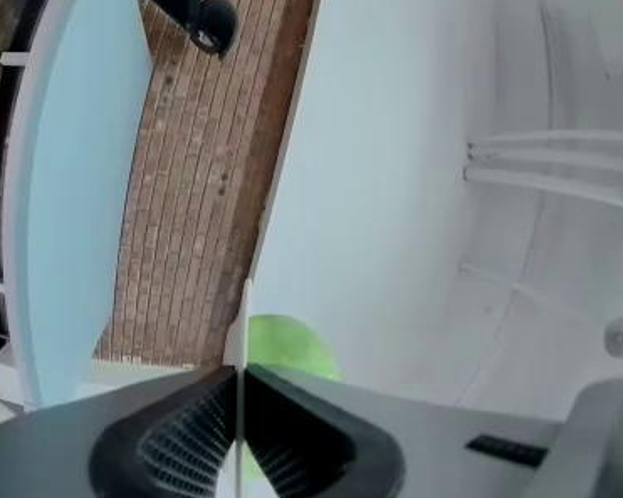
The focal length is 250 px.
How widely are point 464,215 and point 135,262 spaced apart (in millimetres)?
2074

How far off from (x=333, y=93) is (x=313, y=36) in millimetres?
281

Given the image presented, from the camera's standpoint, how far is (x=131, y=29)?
1.417ft

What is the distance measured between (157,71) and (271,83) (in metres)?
0.523

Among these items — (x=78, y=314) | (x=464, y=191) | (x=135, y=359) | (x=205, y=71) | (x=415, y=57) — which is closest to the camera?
(x=78, y=314)

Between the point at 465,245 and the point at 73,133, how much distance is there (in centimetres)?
224.5

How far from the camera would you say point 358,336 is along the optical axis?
5.193 feet

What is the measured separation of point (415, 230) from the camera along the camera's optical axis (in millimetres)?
1556

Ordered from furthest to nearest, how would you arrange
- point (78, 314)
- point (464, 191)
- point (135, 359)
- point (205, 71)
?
point (464, 191) → point (135, 359) → point (205, 71) → point (78, 314)

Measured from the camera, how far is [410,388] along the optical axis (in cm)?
215.9

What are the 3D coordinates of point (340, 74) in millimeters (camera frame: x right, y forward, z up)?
(171, 1075, 807)

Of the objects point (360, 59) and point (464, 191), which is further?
point (464, 191)

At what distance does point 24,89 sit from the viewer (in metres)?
0.159

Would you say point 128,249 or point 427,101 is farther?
point 427,101

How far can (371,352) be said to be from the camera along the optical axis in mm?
1708

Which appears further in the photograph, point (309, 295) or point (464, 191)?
point (464, 191)

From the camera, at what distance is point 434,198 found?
156.9 centimetres

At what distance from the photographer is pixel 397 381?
2.003m

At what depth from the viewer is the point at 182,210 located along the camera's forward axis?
101.4cm

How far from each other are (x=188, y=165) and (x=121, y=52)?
57.5 cm

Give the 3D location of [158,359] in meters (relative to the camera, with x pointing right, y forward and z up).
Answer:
(-0.793, 1.132, -0.620)

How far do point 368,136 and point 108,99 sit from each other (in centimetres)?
112.4

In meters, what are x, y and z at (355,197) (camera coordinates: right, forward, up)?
(0.221, 1.281, 0.257)
